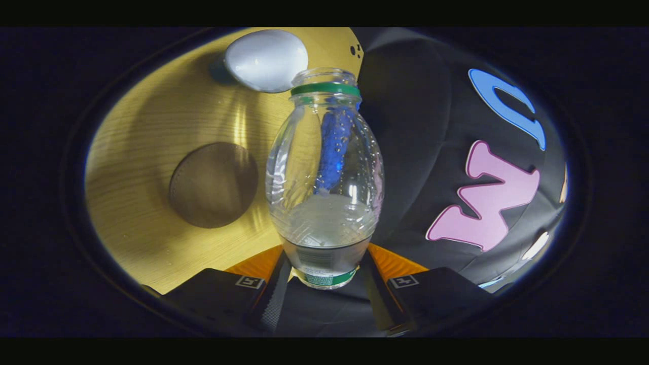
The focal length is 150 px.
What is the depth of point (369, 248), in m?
0.128
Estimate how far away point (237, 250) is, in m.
0.175
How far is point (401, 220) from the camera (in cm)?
40.3
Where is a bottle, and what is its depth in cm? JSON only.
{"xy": [325, 160], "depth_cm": 7.1}
